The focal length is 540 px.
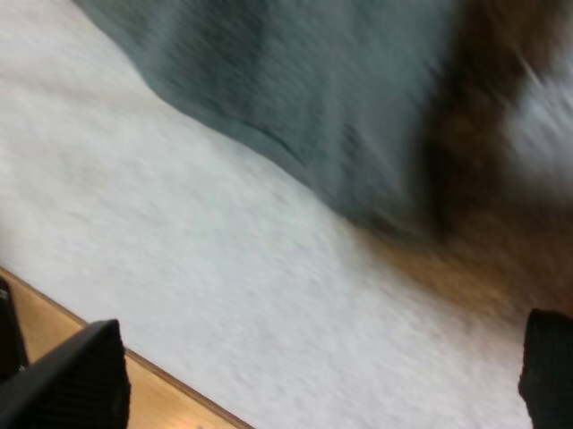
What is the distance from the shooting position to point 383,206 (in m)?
0.146

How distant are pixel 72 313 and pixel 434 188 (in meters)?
0.268

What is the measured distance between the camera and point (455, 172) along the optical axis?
130mm

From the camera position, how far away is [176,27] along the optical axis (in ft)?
0.573

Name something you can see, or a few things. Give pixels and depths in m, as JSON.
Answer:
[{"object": "wooden table", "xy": [180, 393], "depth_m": 0.262}]

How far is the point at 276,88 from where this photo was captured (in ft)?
0.515

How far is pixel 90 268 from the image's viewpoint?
0.295 meters

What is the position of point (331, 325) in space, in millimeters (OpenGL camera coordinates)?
(13, -34, -178)

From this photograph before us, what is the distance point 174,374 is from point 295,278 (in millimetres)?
113

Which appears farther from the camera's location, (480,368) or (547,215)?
(480,368)

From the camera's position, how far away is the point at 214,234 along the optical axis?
0.208 m

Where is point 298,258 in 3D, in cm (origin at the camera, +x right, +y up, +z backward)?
(0.2, -1.2, -18.0)

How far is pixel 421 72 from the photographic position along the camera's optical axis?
126 millimetres

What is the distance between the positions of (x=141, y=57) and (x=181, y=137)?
0.031m

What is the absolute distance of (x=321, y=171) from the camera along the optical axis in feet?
0.509

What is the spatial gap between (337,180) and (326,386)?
0.254 feet

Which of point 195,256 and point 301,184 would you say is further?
point 195,256
